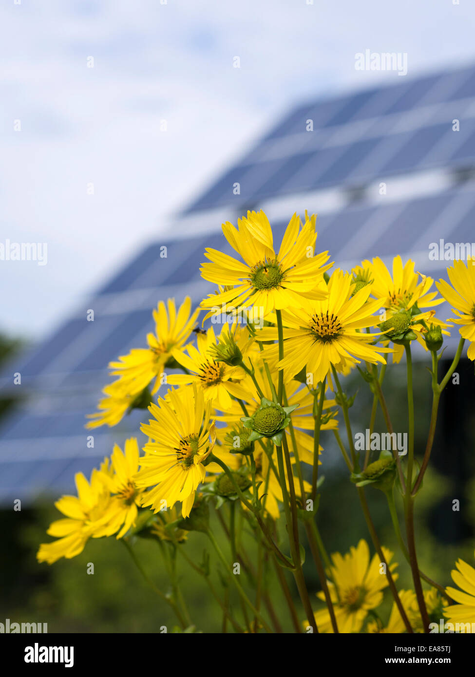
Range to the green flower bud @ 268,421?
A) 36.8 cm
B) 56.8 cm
B
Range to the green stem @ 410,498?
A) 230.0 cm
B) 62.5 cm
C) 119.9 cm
B
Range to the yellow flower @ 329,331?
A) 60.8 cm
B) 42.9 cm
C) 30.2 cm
A
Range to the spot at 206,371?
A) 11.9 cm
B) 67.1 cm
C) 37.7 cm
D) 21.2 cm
B
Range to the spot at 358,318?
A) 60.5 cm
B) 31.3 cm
A
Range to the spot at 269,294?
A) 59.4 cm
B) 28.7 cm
A
